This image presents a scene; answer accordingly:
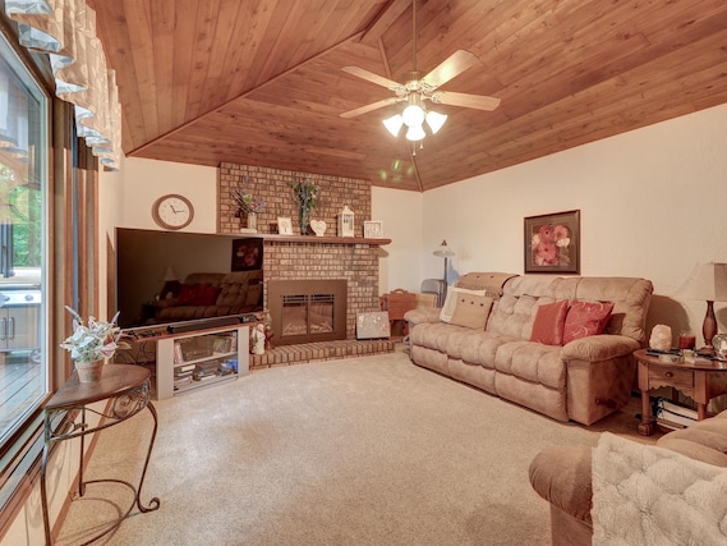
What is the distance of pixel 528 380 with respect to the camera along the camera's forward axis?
3136 millimetres

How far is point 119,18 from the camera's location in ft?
7.18

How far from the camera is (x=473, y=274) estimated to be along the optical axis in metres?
4.94

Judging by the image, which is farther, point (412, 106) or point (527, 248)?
point (527, 248)

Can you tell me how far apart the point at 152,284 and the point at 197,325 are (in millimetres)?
646

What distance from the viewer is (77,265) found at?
2299 millimetres

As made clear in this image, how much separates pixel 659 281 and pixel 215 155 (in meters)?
5.03

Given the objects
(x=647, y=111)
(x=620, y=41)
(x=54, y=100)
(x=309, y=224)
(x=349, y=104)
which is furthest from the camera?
(x=309, y=224)

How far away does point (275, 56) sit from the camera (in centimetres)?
332

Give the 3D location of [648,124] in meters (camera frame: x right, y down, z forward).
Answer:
(2.64, -1.38, 3.48)

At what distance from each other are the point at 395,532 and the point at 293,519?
0.49 metres

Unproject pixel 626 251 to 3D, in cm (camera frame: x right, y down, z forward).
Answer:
(259, -21, 370)

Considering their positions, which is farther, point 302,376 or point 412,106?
point 302,376

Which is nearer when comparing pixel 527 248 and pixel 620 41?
pixel 620 41

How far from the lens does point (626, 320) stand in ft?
10.5

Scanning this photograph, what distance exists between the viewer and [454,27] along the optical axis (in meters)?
3.21

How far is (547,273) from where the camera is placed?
14.5 feet

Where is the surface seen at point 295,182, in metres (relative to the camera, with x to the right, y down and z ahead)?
(-0.97, -1.30, 5.35)

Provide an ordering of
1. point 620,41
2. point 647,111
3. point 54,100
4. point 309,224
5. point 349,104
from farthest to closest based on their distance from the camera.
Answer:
point 309,224 → point 349,104 → point 647,111 → point 620,41 → point 54,100

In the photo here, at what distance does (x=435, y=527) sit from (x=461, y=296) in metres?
3.06

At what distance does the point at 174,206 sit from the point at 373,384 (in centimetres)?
330

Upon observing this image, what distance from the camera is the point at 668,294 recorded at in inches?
133

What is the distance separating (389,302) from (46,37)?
16.0ft
